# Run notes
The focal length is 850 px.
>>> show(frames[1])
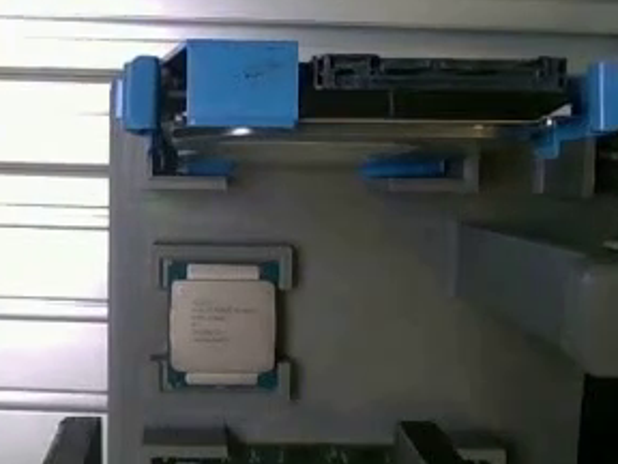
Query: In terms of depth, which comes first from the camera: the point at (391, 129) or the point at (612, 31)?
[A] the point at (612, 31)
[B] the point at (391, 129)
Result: B
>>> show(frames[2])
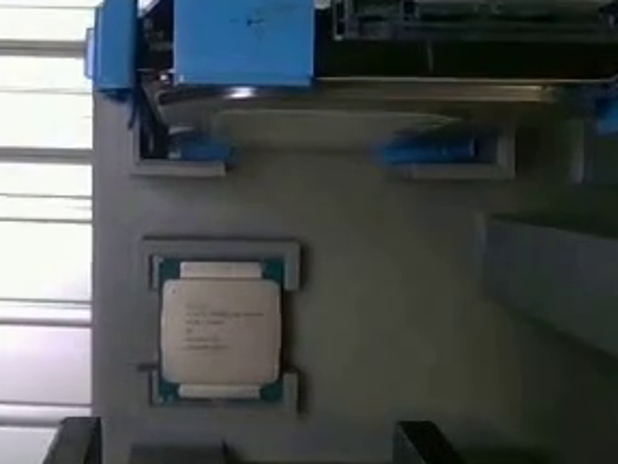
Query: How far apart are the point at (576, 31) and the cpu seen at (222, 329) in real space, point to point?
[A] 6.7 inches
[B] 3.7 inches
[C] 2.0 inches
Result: A
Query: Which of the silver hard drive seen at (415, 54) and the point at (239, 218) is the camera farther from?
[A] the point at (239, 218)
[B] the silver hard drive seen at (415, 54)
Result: A
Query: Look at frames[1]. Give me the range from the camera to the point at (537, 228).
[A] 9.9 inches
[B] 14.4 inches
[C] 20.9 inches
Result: B
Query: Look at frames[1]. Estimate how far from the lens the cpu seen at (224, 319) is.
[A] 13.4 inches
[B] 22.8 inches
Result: A
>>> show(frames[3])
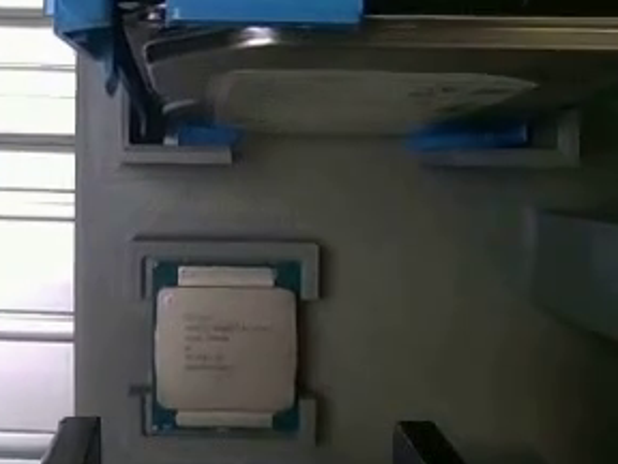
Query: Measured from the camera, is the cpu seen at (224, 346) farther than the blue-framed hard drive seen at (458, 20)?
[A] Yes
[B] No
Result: A
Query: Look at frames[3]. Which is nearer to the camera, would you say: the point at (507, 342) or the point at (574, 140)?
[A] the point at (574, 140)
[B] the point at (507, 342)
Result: A
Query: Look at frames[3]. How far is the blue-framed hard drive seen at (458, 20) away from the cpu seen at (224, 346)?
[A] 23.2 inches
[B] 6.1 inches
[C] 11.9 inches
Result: B
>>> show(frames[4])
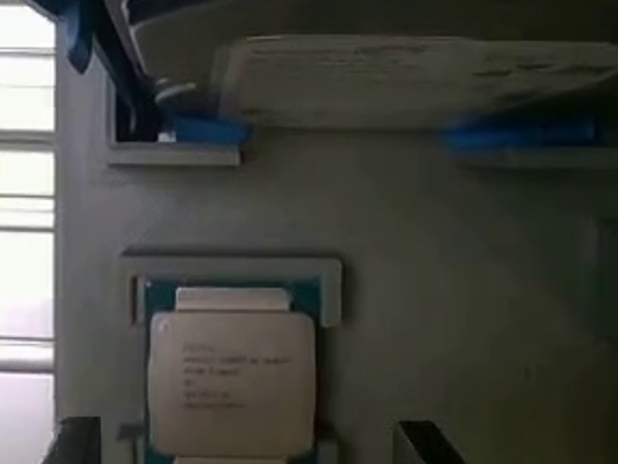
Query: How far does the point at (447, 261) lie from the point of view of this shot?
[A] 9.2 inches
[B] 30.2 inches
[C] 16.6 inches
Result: A
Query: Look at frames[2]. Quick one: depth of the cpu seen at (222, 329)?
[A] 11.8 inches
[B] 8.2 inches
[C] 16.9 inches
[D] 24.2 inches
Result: A
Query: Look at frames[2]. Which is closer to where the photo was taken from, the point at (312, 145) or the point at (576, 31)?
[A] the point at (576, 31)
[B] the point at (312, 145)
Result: A
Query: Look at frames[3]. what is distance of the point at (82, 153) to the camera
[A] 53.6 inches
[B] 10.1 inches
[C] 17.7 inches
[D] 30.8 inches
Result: B
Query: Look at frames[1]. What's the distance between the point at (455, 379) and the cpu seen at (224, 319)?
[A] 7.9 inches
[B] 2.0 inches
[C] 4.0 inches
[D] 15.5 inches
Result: C
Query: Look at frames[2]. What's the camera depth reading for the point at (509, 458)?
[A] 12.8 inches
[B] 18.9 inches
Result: A
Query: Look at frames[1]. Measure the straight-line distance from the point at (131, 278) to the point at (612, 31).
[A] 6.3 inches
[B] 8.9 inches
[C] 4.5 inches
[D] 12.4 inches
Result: B
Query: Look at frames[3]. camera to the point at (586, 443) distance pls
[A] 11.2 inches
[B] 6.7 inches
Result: A
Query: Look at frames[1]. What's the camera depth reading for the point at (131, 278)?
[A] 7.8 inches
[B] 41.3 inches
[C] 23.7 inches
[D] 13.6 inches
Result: D
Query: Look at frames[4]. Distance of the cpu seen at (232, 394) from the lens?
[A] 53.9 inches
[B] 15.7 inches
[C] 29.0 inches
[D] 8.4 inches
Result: D
